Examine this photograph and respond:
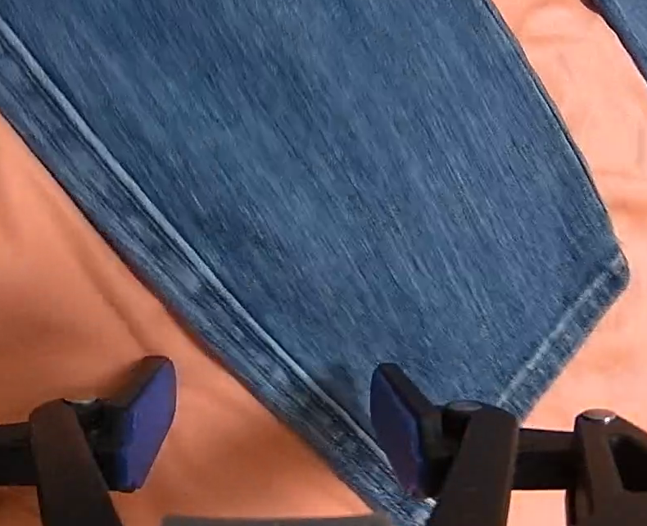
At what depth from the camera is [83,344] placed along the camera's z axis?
14.9cm

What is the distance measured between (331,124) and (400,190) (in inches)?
1.36

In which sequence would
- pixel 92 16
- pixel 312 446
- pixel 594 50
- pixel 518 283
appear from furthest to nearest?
pixel 594 50 → pixel 518 283 → pixel 312 446 → pixel 92 16

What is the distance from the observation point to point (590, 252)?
265mm

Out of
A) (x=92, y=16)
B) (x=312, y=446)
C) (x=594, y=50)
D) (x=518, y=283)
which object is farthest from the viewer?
(x=594, y=50)

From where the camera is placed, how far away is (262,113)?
0.18 metres

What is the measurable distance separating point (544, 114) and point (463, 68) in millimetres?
52

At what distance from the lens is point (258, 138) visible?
7.09 inches

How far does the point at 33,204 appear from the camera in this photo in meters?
0.14

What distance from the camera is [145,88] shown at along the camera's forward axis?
0.16 meters

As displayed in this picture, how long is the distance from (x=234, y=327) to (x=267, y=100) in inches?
2.72

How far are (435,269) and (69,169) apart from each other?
0.422ft

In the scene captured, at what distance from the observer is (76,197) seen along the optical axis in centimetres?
15.1

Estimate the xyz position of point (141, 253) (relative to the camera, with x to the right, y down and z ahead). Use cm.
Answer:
(-4.8, -0.2, 15.9)

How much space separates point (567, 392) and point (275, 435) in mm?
149

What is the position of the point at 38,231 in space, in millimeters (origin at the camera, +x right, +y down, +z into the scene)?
(-72, -8, 144)

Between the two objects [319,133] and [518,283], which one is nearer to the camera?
[319,133]

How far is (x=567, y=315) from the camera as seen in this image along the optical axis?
0.26 metres

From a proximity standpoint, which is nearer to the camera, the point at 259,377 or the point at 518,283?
the point at 259,377

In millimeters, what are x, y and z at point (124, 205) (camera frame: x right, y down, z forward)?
(-53, -15, 157)

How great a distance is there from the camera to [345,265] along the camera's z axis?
0.638 ft

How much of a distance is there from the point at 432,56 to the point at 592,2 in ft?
0.66
